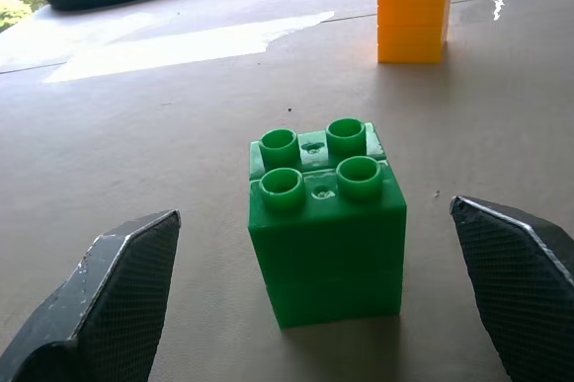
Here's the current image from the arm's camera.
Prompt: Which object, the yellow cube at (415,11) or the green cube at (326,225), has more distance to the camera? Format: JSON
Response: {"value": "yellow cube"}

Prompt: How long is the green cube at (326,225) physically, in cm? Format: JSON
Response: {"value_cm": 5.3}

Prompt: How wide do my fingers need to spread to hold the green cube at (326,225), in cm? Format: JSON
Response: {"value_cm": 3.6}

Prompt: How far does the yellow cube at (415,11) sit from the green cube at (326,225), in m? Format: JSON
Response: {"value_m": 0.168}

